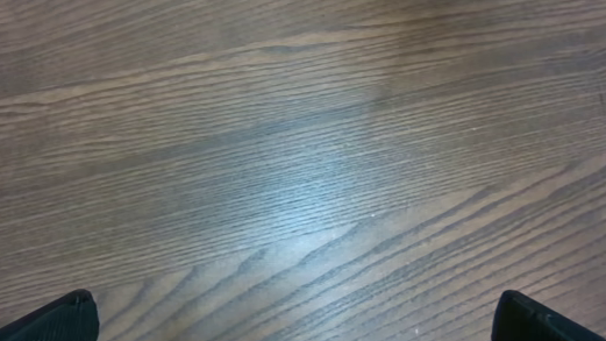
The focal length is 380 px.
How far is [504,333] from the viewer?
0.083m

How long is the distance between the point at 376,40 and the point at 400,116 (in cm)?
7.2

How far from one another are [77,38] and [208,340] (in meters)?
0.257

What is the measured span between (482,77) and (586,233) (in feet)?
0.471

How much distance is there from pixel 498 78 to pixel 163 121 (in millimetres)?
275

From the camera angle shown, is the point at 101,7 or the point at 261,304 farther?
the point at 101,7

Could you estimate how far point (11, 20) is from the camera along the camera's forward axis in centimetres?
30.0

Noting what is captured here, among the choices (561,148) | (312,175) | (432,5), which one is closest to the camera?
(312,175)

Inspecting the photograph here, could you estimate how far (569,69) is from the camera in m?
0.330

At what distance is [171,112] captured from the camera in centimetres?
28.8

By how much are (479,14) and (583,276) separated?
22.8cm

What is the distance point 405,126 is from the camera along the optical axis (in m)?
0.301

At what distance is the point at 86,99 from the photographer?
28.5cm

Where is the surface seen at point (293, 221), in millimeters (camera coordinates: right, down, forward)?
(-7, 37, 271)

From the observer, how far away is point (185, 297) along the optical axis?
0.249 metres

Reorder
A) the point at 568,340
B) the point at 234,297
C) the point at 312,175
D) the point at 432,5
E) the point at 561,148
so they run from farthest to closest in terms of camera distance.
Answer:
the point at 432,5
the point at 561,148
the point at 312,175
the point at 234,297
the point at 568,340

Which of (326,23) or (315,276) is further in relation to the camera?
(326,23)

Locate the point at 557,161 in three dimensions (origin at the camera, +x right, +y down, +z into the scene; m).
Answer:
(0.200, -0.007, 0.303)

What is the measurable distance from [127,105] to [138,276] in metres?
0.130

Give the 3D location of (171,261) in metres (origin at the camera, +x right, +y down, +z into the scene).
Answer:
(-0.091, 0.063, 0.255)

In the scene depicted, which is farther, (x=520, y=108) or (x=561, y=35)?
(x=561, y=35)

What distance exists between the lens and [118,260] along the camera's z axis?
0.828 feet

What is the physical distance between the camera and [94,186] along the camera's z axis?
0.873ft
